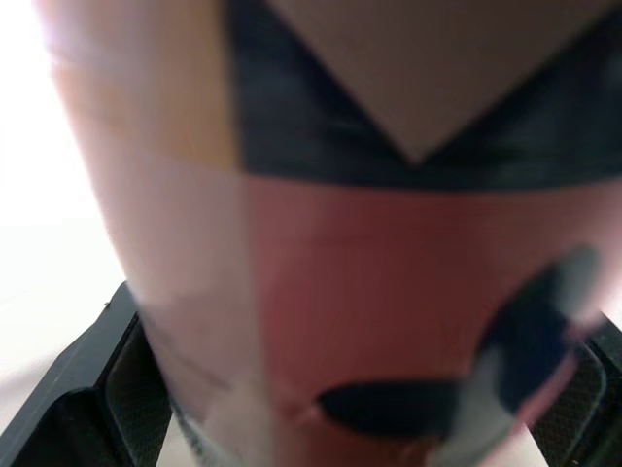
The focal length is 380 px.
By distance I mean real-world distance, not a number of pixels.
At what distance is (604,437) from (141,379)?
7.8cm

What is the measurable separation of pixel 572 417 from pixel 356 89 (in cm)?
6.4

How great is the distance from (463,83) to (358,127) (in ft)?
0.040

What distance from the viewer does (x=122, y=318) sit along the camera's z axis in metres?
0.066

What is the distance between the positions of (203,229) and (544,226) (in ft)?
0.178

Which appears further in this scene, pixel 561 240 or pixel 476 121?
pixel 561 240

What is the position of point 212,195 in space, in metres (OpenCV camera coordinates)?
(-0.012, -0.005, 0.047)

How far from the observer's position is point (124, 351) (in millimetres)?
61

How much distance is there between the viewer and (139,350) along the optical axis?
0.065 metres

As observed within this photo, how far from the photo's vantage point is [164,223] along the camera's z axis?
51 millimetres

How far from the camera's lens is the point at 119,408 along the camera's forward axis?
0.061 meters

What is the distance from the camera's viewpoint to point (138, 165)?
51 mm

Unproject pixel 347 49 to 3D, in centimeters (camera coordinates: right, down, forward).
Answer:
(0.4, -1.9, 4.0)

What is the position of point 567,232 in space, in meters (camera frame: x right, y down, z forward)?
(0.045, 0.000, 0.067)

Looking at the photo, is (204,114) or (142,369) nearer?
(204,114)

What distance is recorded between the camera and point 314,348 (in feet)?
0.156

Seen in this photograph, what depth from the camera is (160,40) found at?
0.065m

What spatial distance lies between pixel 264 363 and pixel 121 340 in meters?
0.027

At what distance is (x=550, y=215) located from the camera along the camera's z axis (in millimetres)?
63

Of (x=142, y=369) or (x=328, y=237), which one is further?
(x=142, y=369)
